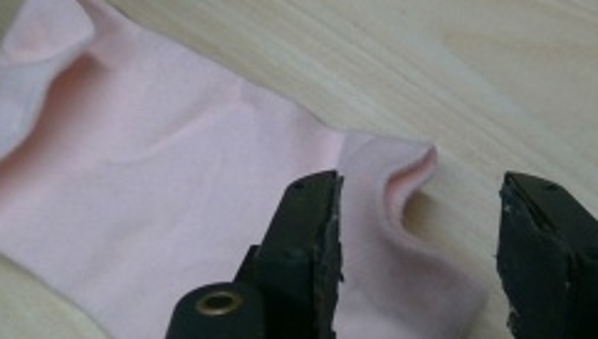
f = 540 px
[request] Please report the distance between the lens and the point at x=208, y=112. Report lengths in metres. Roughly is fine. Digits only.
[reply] 0.17
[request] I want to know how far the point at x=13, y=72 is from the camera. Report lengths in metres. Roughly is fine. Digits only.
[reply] 0.19
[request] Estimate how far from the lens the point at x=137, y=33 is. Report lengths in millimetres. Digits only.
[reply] 194
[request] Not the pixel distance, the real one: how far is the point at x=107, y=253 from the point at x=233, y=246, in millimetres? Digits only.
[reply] 37
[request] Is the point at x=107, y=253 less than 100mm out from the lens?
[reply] No.
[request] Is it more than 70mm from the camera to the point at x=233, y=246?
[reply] Yes.
